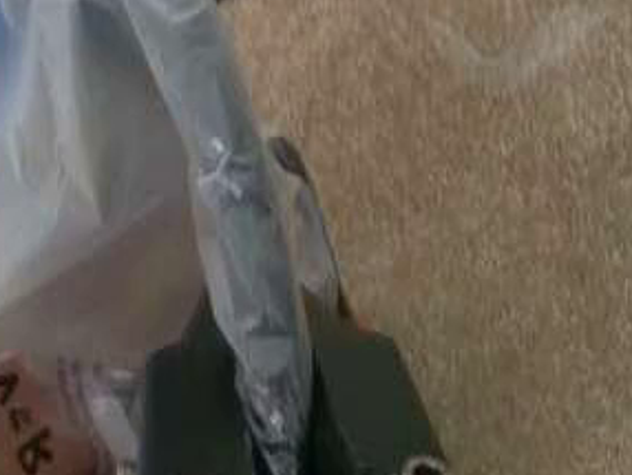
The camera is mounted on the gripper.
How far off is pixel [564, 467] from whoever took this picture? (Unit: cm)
It's 33.4 cm away.
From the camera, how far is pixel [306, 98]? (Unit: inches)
The camera is 16.8 in from pixel [306, 98].
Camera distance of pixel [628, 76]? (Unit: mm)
About 359 mm.
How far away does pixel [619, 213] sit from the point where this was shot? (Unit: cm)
34.8 cm.
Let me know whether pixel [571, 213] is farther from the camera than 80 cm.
Nope
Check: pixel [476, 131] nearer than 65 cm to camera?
Yep
